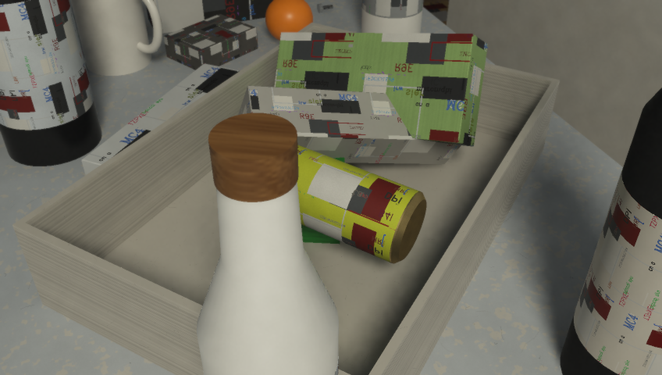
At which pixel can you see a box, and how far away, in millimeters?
(211, 42), 756 millimeters

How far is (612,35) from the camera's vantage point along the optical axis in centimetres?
84.3

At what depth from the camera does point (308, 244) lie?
516mm

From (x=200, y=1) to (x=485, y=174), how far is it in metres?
0.456

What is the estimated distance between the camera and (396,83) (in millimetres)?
553

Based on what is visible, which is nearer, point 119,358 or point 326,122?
point 119,358

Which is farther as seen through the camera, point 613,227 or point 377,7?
point 377,7

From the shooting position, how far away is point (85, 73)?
0.601 meters

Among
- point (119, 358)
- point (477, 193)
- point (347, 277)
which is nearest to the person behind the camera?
point (119, 358)

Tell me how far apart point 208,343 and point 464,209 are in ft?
1.104

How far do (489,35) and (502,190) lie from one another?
27.35 inches

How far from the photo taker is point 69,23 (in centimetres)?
56.3

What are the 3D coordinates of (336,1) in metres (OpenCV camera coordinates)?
(0.008, -0.268, 0.936)

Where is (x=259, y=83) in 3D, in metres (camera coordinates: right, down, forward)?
(-0.068, -0.100, 0.622)

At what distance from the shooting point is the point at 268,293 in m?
0.241

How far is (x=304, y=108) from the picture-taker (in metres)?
0.523

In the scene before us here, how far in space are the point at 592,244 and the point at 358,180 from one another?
0.213 metres

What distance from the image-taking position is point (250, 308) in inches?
9.56
